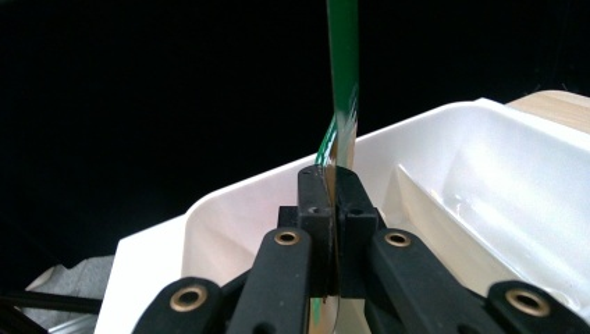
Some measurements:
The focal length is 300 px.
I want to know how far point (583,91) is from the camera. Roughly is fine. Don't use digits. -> One hundred three centimetres
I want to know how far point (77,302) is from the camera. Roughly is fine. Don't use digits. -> One hundred seven centimetres
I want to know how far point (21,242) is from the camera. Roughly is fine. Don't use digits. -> One hundred four centimetres
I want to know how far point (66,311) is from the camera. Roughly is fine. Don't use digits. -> One hundred seven centimetres
